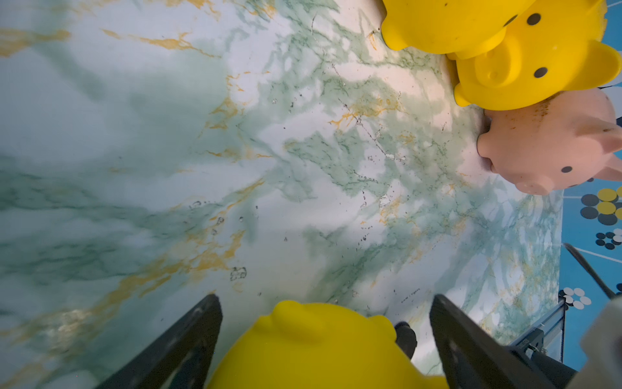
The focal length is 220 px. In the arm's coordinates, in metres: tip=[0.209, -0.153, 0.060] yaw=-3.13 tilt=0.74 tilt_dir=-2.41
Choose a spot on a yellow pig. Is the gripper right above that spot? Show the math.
Yellow pig: pixel (551, 55)
Going straight down, the gripper lands at: (276, 270)
Gap right in the picture ≈ 0.182 m
Gap up in the picture ≈ 0.140 m
Picture right, in the arm's axes = (cos(yaw), sin(yaw)) = (cos(-3.13), sin(-3.13)) = (-1.000, -0.012)
Picture up, in the arm's axes = (-sin(yaw), cos(yaw)) = (0.012, -1.000)
Move = gap right × picture right + gap up × picture up = 0.182 × (-1.000, -0.012) + 0.140 × (0.012, -1.000) = (-0.180, -0.142) m
Goal = tip + move = (0.209, -0.153) + (-0.180, -0.142) = (0.029, -0.295) m
Distance to move = √((-0.180)² + (-0.142)²) = 0.229 m
Lined up (within 0.02 m)? 0.229 ≥ 0.02, so no
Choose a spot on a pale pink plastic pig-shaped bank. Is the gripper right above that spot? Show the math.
Pale pink plastic pig-shaped bank: pixel (549, 143)
Going straight down, the gripper lands at: (276, 270)
Gap right in the picture ≈ 0.251 m
Gap up in the picture ≈ 0.086 m
Picture right, in the arm's axes = (cos(yaw), sin(yaw)) = (cos(-3.13), sin(-3.13)) = (-1.000, -0.012)
Picture up, in the arm's axes = (-sin(yaw), cos(yaw)) = (0.012, -1.000)
Move = gap right × picture right + gap up × picture up = 0.251 × (-1.000, -0.012) + 0.086 × (0.012, -1.000) = (-0.250, -0.089) m
Goal = tip + move = (0.209, -0.153) + (-0.250, -0.089) = (-0.041, -0.242) m
Distance to move = √((-0.250)² + (-0.089)²) = 0.265 m
Lined up (within 0.02 m)? 0.265 ≥ 0.02, so no
